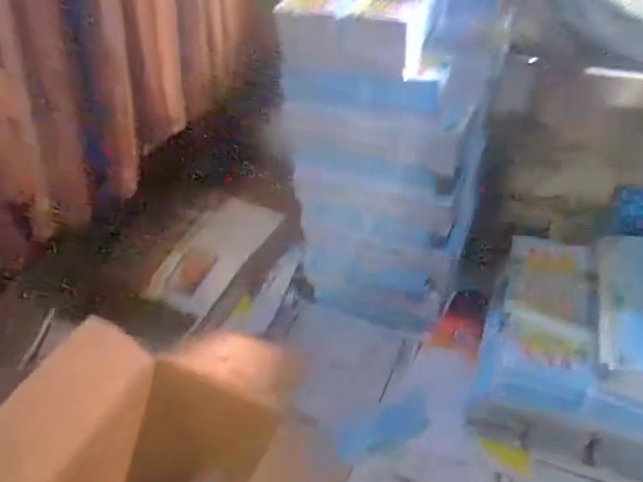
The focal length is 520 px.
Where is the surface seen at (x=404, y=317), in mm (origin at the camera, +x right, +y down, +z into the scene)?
(205, 183, 1251)

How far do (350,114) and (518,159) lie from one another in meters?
0.574

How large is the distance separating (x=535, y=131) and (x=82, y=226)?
1.017 meters

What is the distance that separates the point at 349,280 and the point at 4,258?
0.699 m

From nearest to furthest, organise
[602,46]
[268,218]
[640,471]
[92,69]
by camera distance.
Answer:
[602,46]
[92,69]
[640,471]
[268,218]

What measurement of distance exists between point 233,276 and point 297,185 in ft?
1.130

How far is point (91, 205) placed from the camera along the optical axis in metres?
0.892

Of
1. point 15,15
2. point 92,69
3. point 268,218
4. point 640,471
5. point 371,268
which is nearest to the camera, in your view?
point 15,15

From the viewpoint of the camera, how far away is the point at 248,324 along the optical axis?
1.400 m

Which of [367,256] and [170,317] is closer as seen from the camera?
[367,256]

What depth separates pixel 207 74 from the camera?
3.522ft

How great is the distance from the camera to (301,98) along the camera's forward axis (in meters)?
1.037

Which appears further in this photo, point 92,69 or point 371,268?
point 371,268

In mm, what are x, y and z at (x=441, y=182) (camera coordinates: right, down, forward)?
(253, -121, 1058)

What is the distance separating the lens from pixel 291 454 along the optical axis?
1.095 metres

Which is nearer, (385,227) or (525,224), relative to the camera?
(385,227)

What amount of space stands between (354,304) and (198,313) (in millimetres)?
393

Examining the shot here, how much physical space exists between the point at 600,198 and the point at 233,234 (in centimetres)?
93.6

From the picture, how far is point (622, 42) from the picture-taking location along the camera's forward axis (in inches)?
20.17

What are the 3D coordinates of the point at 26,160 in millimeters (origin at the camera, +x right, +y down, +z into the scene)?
(-385, -108, 771)

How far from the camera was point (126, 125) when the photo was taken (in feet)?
2.979

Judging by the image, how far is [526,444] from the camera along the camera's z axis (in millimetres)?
1089

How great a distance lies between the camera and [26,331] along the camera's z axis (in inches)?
33.38
